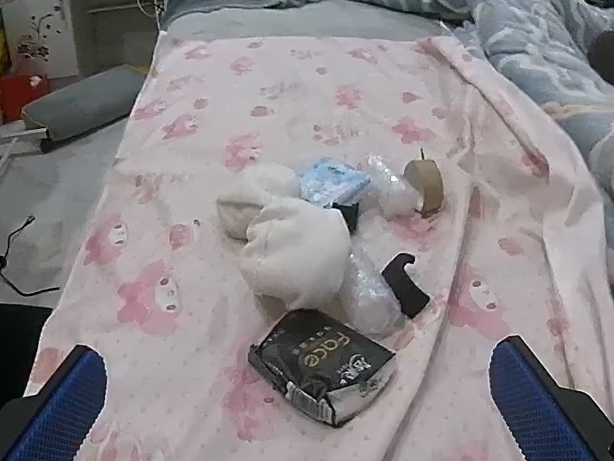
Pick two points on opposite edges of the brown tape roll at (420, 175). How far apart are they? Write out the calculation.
Real size: about 4.6 cm
Opposite edges: (416, 160), (438, 210)
Size in the image = sqrt((438 - 416)^2 + (210 - 160)^2) = 55 px
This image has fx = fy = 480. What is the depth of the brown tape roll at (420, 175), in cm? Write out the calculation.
Distance from the camera = focal length * real size / size in the image = 480 * 4.6 / 55 = 40.1 cm
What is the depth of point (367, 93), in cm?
62.6
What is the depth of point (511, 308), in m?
0.318
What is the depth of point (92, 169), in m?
1.299
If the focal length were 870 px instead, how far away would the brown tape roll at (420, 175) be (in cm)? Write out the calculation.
Distance from the camera = focal length * real size / size in the image = 870 * 4.6 / 55 = 72.8 cm
